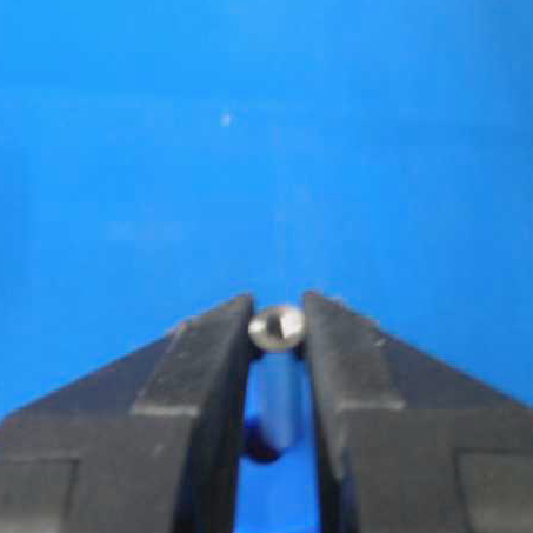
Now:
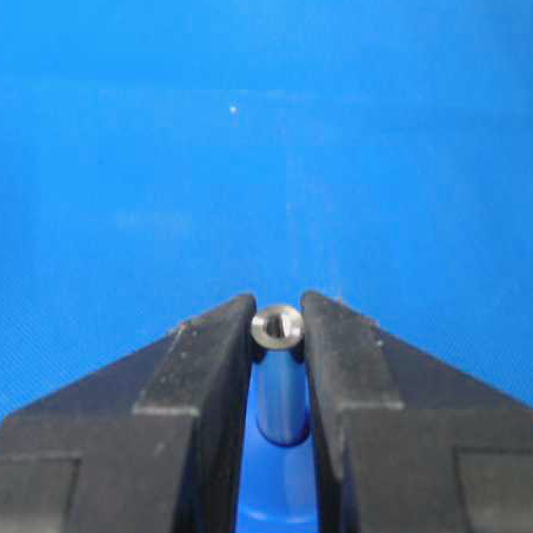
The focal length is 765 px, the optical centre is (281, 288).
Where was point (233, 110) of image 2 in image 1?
[226, 120]
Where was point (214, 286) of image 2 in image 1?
[202, 296]
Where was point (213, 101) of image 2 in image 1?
[207, 111]
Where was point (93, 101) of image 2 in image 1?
[89, 109]
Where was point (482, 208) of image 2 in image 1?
[468, 222]
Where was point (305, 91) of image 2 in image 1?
[297, 101]
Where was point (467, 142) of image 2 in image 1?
[456, 155]
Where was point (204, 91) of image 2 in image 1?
[198, 100]
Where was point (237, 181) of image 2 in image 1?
[227, 192]
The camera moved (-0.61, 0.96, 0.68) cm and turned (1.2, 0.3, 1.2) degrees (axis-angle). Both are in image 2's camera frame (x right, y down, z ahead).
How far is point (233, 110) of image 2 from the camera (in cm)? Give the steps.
Same point in image 1: (226, 120)
Lens distortion: small
Without the rotation = (226, 120) rotated by (-1.2, -0.3, -1.2) degrees = (219, 138)
Shift in y = 138 - 110 = 28 px
Pixels from centre = 138 - 288 = -150 px
Depth = (focal length * move down - pixels from centre * move ahead) / shift = (765 * 0.96 - (-150) * 0.68) / 28 = (734.4 - (-102)) / 28 = 836.4 / 28 = 29.9 cm
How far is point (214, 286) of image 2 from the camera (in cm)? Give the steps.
Same point in image 1: (202, 296)
Lens distortion: small
Without the rotation = (202, 296) rotated by (-1.2, -0.3, -1.2) degrees = (198, 314)
Shift in y = 314 - 286 = 28 px
Pixels from centre = 314 - 288 = 26 px
Depth = (focal length * move down - pixels from centre * move ahead) / shift = (765 * 0.96 - 26 * 0.68) / 28 = (734.4 - 17.68) / 28 = 716.72 / 28 = 25.6 cm
